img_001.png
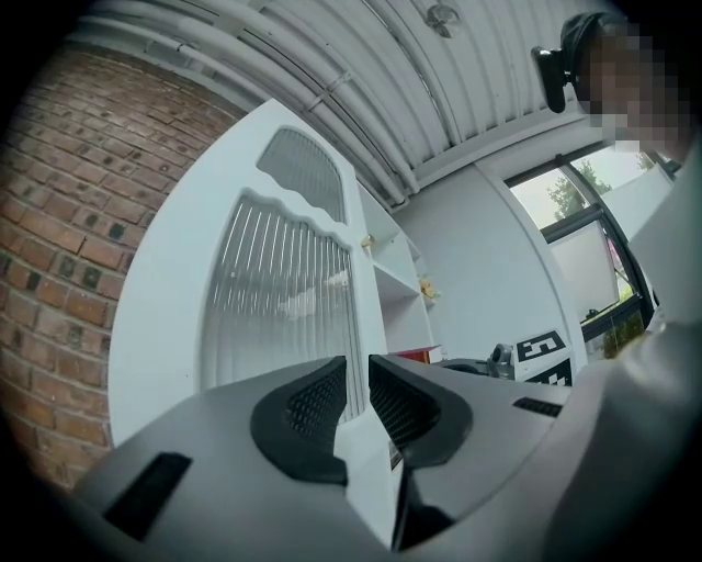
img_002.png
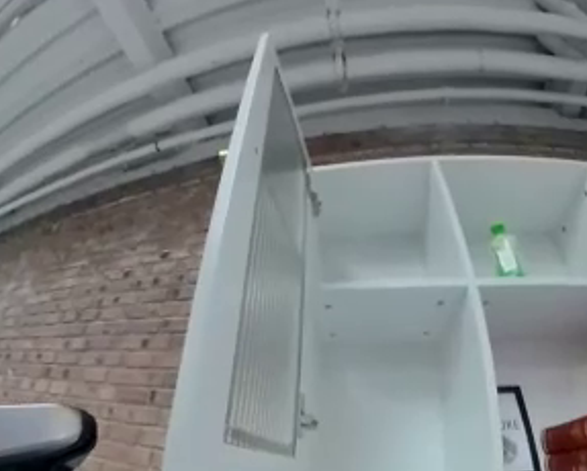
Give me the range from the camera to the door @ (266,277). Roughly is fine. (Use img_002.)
31 cm
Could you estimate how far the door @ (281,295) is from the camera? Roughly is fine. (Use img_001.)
16 cm
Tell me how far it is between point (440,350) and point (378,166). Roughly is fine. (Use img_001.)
114 cm
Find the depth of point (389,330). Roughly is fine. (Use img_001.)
64 cm
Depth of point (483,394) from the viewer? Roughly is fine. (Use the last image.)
36 cm
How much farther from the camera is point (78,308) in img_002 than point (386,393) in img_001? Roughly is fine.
95 cm
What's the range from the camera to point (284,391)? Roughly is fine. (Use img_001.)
6 cm
